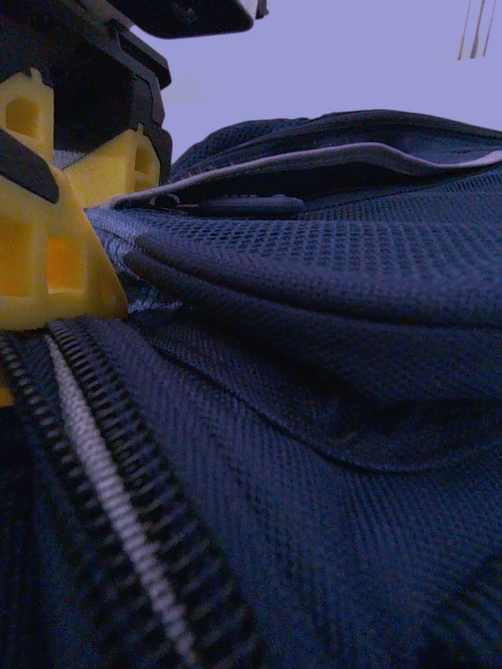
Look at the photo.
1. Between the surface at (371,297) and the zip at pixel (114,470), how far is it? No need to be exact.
48mm
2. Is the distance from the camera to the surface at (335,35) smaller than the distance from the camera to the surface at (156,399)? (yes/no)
no
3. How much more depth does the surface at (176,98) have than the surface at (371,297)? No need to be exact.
613mm
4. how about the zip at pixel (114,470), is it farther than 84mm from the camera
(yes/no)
no
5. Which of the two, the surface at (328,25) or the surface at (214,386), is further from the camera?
the surface at (328,25)
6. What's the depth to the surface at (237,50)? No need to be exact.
636mm
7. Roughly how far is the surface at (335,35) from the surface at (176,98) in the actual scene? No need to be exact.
268mm
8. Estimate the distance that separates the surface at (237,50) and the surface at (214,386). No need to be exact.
723mm
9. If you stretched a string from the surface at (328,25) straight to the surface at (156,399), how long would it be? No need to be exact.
739mm
